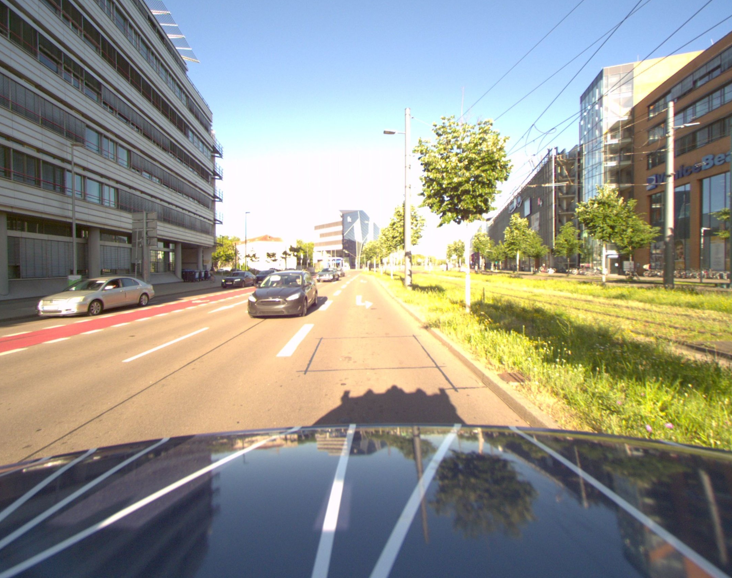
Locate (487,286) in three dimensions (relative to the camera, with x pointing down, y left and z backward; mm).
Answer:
(-256, -9396, -24659)

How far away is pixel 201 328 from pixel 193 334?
0.95m

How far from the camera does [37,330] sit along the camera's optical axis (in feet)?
30.9

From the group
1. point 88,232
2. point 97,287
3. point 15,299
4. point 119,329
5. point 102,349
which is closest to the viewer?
point 102,349

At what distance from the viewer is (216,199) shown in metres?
43.4

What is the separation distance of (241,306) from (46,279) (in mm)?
12854

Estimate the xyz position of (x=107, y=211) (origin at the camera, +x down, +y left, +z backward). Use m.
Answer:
(-5.16, 17.34, -19.72)

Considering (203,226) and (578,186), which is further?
(578,186)

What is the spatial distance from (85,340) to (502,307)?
12.1 m

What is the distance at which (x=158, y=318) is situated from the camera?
36.7ft

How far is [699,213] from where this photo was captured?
34027 millimetres

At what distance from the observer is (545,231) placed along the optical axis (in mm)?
64529

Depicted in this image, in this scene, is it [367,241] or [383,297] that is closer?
[383,297]

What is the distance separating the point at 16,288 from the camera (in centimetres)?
1474

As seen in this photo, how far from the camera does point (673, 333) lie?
26.3ft

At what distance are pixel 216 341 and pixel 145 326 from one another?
401 centimetres

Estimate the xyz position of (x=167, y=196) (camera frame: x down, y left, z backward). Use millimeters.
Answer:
(-8533, 18372, -27291)

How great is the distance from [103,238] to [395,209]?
816 inches

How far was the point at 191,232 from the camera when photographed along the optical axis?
32.7 m

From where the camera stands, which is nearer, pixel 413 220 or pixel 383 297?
pixel 383 297

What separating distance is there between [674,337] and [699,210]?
39333 mm

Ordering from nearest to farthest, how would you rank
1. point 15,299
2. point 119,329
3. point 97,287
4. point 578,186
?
1. point 119,329
2. point 97,287
3. point 15,299
4. point 578,186

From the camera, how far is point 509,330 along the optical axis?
8.12 meters
